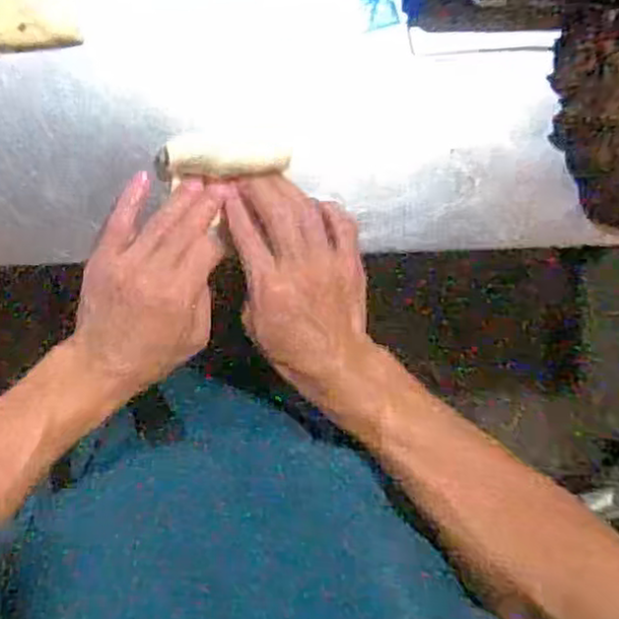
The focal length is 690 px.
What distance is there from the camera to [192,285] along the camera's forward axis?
1.401 feet

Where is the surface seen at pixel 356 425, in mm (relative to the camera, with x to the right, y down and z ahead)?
(23, 67, 448)

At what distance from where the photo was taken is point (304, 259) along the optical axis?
1.472 feet

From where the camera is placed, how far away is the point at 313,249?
0.455 metres

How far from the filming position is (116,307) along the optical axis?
0.418 meters

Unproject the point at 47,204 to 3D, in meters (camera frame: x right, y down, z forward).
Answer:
(-0.185, -0.073, 0.459)

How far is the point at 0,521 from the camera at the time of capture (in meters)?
0.357

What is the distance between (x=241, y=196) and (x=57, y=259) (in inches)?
5.56

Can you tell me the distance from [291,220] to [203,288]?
7.0 cm

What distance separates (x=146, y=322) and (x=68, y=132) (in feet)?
0.485

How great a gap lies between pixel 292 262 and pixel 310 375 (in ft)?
0.230

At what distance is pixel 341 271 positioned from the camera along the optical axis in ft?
1.536

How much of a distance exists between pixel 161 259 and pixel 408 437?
179mm

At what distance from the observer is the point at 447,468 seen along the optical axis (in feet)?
1.437

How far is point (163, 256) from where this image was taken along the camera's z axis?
16.82 inches

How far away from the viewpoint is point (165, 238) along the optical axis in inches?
17.38

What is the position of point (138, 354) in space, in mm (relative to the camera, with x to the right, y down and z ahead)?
(-108, 28, 426)
